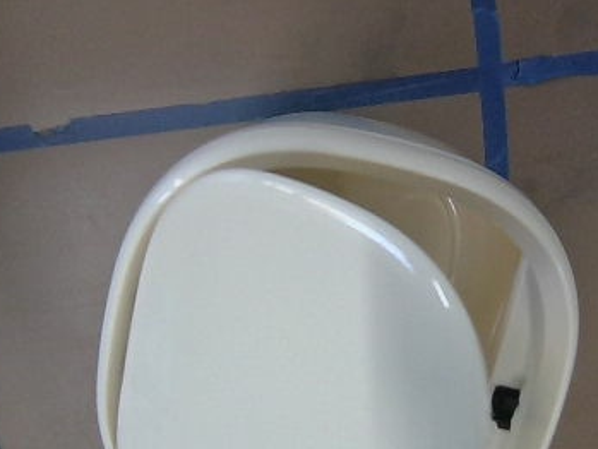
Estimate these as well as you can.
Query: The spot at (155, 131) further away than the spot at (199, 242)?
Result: yes
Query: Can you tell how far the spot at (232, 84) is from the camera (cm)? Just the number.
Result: 33.4
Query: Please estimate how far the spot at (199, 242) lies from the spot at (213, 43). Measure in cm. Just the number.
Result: 14.6
